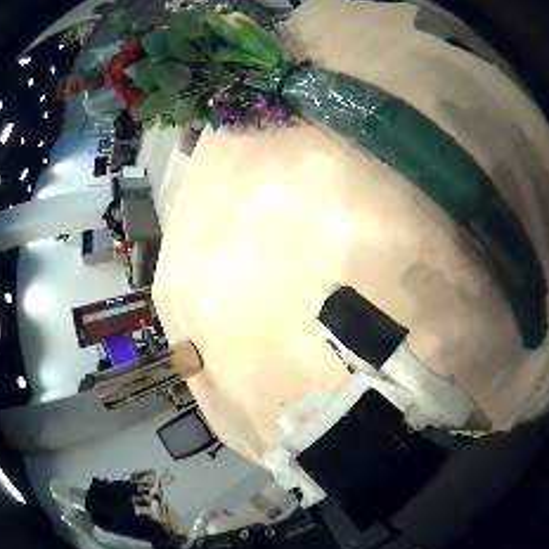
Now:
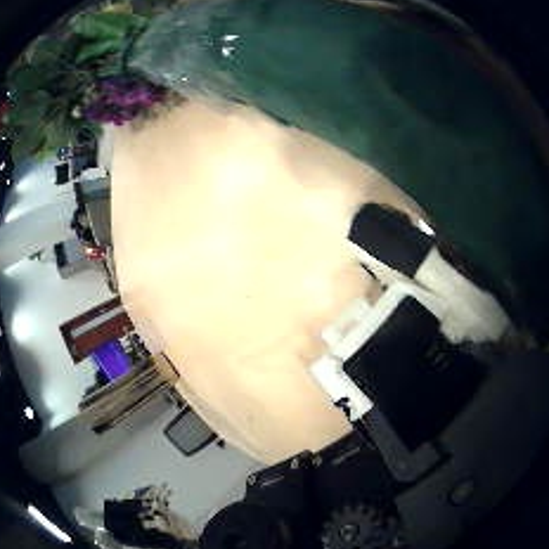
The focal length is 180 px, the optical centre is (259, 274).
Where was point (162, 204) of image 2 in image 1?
[255, 196]
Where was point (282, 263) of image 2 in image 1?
[361, 240]
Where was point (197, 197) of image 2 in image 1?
[298, 193]
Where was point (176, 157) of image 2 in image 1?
[281, 163]
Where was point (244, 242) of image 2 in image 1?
[335, 226]
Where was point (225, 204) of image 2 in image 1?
[324, 200]
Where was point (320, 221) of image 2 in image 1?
[388, 214]
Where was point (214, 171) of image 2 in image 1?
[317, 178]
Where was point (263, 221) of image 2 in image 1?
[352, 212]
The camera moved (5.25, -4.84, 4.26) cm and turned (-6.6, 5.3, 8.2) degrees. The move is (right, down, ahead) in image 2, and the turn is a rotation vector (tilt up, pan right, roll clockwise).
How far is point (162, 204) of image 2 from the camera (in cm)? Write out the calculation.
In image 1: (255, 196)
Lens distortion: too large to triangulate
Estimated depth ≈ 14.7 cm
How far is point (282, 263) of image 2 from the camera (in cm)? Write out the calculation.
In image 1: (361, 240)
Lens distortion: too large to triangulate
Estimated depth ≈ 9.2 cm
